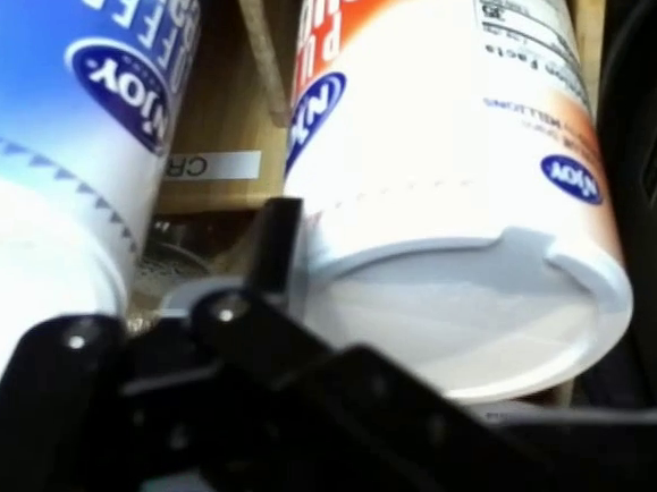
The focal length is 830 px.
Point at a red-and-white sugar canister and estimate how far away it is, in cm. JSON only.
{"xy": [448, 22], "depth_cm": 18.4}
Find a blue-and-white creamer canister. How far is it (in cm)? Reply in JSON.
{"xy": [7, 22], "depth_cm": 17.5}
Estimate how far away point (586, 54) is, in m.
0.223
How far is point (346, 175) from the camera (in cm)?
16.4
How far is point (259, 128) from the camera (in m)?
0.288
